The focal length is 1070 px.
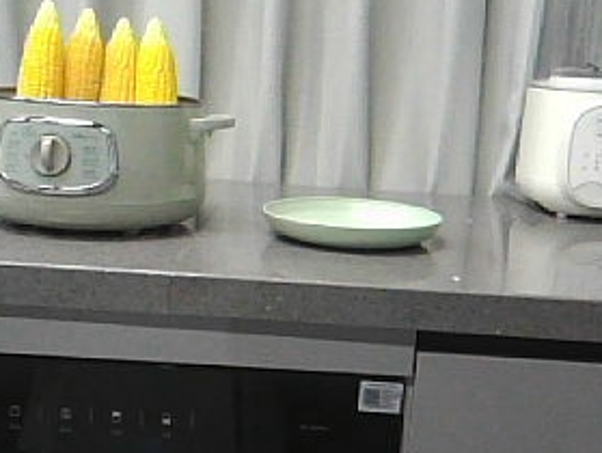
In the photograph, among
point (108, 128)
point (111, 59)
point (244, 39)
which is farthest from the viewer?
point (244, 39)

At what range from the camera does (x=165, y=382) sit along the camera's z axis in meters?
0.996

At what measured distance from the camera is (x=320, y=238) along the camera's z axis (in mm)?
1096

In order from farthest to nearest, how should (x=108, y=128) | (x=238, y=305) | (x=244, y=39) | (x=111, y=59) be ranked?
(x=244, y=39)
(x=111, y=59)
(x=108, y=128)
(x=238, y=305)

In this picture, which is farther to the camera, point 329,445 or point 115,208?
point 115,208

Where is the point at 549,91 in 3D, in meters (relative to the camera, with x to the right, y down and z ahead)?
(0.321, -0.174, 1.409)

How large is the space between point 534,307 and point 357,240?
20.7cm

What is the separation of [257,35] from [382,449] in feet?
2.503

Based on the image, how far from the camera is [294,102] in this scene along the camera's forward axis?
158.7 centimetres

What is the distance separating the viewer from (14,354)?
99.3 cm

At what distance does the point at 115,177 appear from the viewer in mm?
1065

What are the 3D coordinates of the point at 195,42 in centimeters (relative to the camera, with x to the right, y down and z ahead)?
(-14.9, -26.1, 155.6)

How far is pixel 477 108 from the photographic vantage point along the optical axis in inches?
61.68

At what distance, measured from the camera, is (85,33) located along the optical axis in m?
1.221

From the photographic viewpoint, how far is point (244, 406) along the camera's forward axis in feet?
3.273

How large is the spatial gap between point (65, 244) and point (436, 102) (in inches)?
27.23

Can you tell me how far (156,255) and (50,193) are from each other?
12.3cm

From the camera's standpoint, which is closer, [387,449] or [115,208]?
[387,449]

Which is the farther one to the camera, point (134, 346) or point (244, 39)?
point (244, 39)

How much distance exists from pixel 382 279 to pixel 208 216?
1.081 feet

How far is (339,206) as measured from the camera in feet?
4.117

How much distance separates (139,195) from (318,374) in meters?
0.260

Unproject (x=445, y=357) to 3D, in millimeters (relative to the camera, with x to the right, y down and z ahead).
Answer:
(132, 119, 978)
